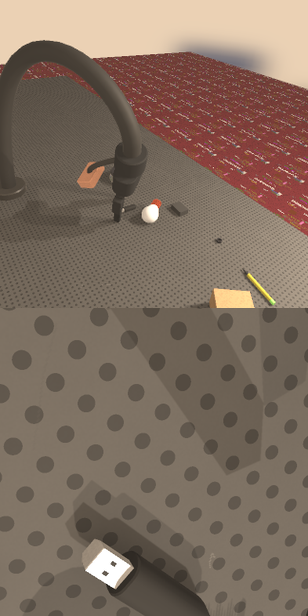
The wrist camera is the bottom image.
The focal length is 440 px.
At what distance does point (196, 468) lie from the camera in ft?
0.433

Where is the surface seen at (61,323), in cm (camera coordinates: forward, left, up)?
(10.5, 2.2, 3.4)

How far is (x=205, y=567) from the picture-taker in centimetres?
14.6

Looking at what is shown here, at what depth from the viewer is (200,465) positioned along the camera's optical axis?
132 mm

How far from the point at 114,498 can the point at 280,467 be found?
5.5 cm

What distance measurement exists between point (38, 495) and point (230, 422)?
0.059 meters

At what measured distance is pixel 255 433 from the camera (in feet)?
0.446

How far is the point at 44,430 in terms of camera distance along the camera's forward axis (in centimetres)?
11.1

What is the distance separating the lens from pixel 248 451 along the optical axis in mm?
137

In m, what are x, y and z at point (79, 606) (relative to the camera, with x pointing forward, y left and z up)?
(0.133, 0.023, -0.044)

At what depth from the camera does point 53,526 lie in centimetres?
12.1

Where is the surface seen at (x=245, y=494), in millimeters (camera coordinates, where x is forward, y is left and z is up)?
(142, -29, -10)

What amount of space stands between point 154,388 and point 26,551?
57 millimetres

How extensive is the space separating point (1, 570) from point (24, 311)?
0.069m

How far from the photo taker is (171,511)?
0.439 feet

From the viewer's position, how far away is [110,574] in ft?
0.397
